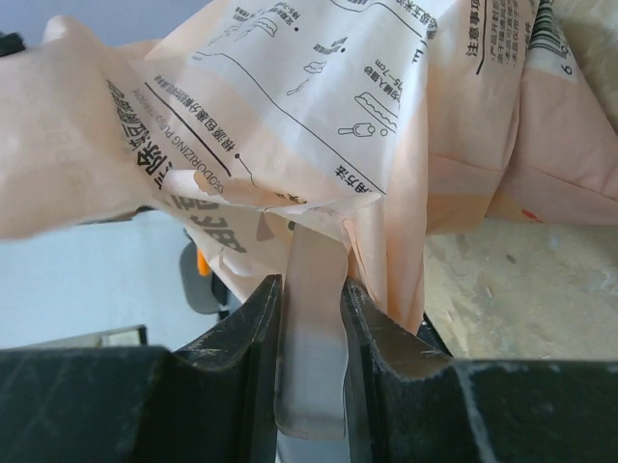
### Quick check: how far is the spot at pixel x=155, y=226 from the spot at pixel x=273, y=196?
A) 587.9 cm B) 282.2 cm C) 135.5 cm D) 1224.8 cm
B

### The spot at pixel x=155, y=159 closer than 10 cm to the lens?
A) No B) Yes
A

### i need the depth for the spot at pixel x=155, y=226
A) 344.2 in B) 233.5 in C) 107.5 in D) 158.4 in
C

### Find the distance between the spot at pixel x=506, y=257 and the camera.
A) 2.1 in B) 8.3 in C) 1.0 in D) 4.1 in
B

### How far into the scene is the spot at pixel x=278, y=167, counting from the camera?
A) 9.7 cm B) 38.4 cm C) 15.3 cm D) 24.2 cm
C

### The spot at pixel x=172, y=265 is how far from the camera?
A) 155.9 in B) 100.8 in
B

